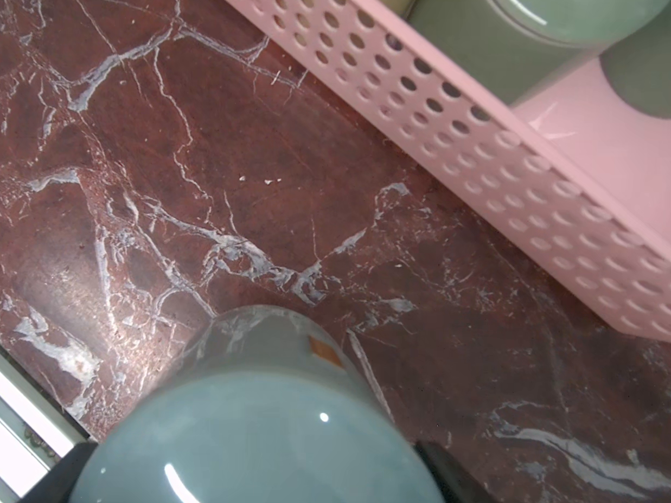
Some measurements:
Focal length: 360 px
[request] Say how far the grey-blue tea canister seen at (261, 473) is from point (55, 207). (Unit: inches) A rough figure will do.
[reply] 8 inches
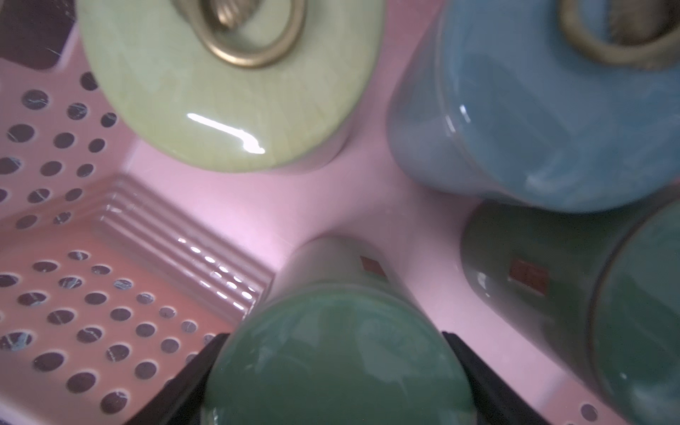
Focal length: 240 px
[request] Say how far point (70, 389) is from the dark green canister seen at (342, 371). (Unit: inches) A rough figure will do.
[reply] 4 inches
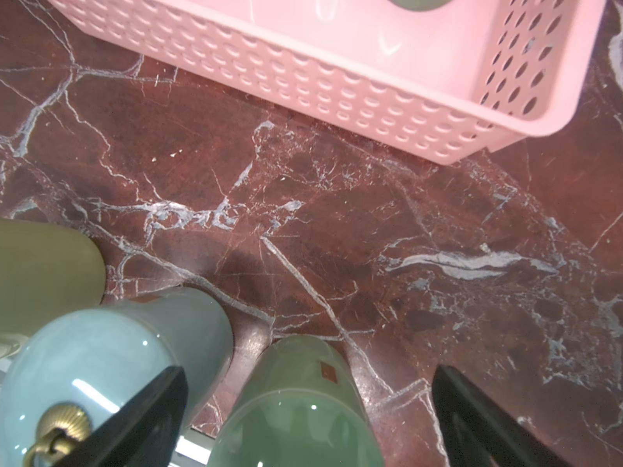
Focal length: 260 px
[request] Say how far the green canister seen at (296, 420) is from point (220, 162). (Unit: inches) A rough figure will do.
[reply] 7 inches
